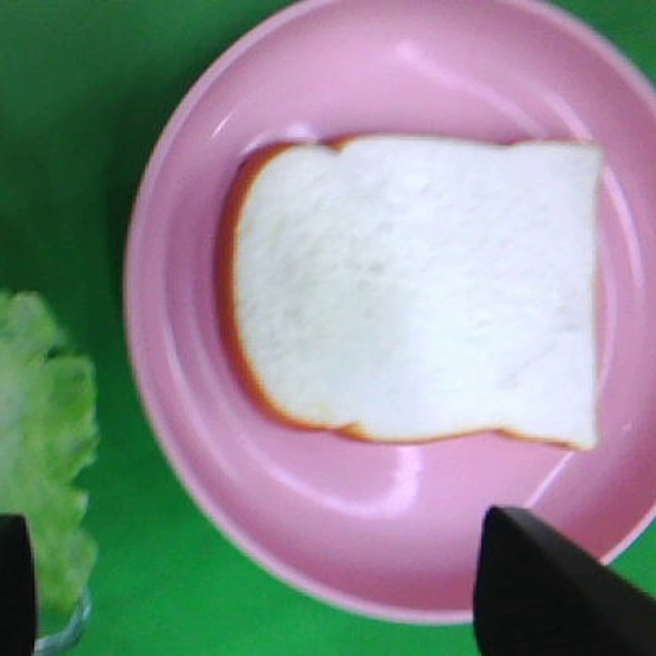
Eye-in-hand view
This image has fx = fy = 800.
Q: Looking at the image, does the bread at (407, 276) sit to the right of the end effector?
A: Yep
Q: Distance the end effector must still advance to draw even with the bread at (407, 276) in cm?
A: About 14.2 cm
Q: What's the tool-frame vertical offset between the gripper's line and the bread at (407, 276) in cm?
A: Up by 0.6 cm
